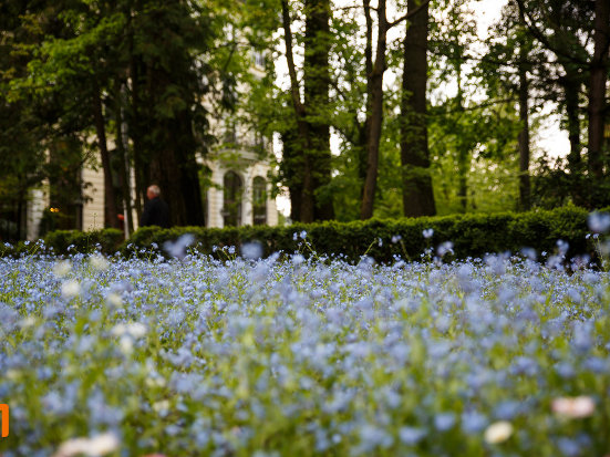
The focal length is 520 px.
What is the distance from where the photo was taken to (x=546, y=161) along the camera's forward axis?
45.4 ft

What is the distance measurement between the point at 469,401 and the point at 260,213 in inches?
1421

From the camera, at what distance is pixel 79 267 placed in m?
7.28

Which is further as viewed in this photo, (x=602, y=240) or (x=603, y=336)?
(x=602, y=240)

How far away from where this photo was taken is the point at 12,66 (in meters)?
17.3

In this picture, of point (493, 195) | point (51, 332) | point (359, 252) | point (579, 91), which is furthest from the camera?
point (493, 195)

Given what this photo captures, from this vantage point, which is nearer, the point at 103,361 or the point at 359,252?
the point at 103,361

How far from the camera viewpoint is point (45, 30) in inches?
672

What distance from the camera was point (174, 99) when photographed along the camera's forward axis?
1438 cm

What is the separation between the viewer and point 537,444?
1.92 metres

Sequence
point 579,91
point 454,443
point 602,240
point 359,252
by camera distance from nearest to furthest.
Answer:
point 454,443 < point 602,240 < point 359,252 < point 579,91

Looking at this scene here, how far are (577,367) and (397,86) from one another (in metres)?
20.4

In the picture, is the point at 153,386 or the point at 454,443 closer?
the point at 454,443

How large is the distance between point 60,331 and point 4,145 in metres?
15.0

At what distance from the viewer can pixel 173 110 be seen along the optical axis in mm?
14406

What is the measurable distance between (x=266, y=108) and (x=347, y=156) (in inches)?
116

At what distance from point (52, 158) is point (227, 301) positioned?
16.9m

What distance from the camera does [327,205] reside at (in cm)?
1597

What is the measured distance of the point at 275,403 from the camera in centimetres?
232

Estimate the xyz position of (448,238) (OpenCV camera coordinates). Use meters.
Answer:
(2.58, 0.18, 9.38)

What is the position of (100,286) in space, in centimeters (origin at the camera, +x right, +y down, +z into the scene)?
(-208, 58, 533)

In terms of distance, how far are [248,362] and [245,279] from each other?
128 inches

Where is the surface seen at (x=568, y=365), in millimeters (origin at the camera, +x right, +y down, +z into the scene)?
(1030, 537, 2046)
